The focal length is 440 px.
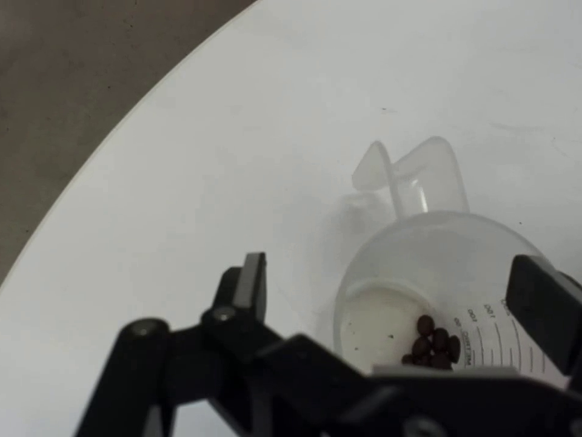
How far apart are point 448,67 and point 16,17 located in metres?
1.068

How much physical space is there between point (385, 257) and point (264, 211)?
0.069 m

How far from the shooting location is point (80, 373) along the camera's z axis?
24.0cm

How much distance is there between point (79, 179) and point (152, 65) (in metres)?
0.817

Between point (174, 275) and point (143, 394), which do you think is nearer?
point (143, 394)

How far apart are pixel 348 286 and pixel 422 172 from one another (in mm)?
73

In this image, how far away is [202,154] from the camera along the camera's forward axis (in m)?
0.246

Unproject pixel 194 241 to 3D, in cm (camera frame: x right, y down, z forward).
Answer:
(-5.2, 1.3, 24.2)

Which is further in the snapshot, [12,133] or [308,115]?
[12,133]

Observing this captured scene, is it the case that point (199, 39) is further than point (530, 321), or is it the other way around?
point (199, 39)

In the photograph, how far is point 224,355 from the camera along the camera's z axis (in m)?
0.107

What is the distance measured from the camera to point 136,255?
24.4cm

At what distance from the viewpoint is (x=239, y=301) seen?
12.4cm

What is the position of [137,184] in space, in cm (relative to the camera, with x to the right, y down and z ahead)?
(-8.4, -1.9, 24.7)

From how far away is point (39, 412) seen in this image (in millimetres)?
240

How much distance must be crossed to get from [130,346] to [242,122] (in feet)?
0.547

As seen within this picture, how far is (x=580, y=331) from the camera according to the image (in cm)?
12.2

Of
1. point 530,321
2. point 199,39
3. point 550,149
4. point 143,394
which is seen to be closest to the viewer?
point 143,394

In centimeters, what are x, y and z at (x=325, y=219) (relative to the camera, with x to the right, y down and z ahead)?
(1.9, 0.0, 23.8)

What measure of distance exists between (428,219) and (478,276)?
0.038m

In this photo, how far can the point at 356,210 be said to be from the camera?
0.237 metres

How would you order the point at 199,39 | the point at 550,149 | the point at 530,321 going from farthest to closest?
1. the point at 199,39
2. the point at 550,149
3. the point at 530,321

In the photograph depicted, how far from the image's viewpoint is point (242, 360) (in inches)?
3.93
